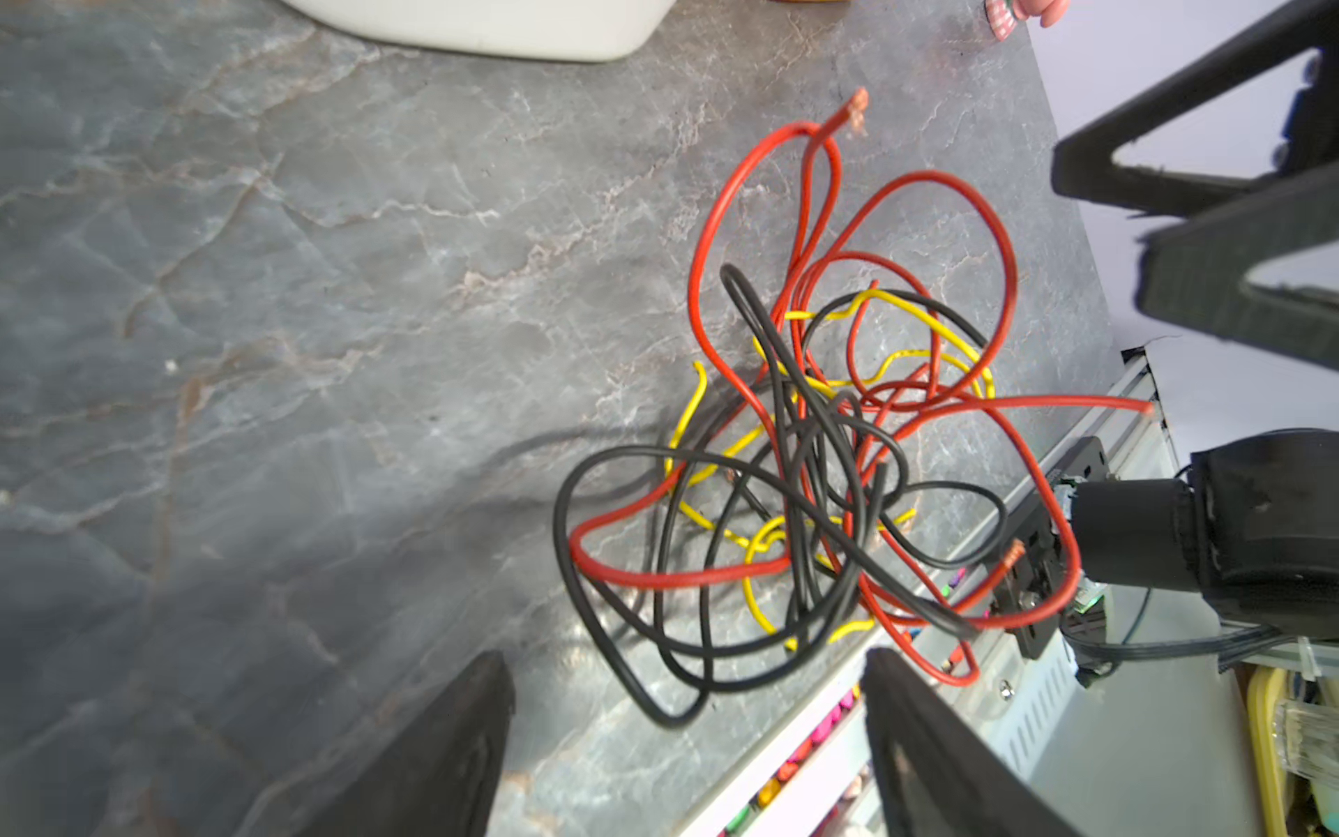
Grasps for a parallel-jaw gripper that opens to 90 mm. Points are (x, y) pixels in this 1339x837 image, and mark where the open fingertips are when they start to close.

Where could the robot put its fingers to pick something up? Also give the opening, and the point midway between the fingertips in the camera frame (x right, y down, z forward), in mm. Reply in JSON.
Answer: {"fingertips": [[718, 543], [827, 410]], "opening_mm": 60, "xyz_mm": [30, 16, 143]}

